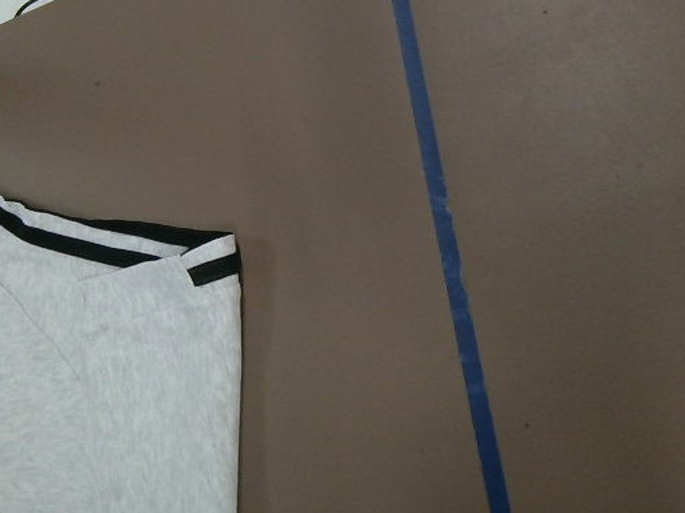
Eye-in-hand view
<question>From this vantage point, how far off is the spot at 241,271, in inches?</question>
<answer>Roughly 14.4 inches</answer>
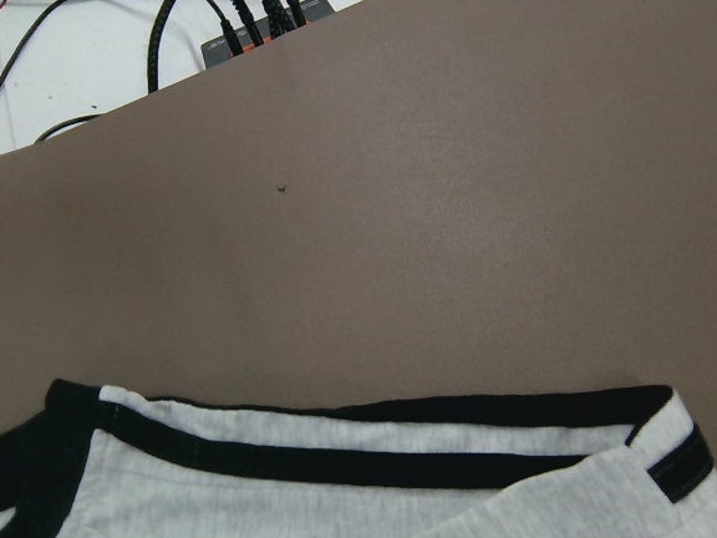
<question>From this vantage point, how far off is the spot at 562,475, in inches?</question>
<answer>Roughly 6.9 inches</answer>
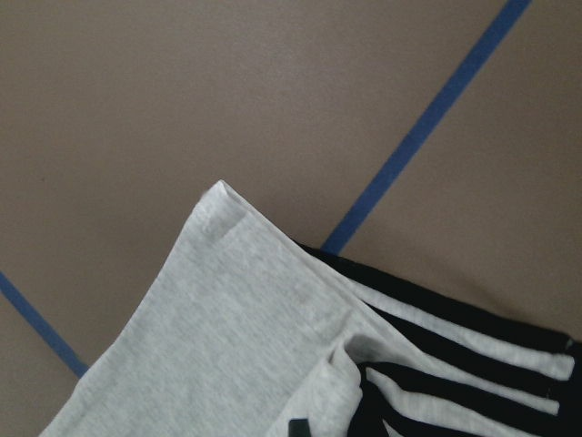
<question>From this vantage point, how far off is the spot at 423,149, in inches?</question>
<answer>Roughly 8.8 inches</answer>
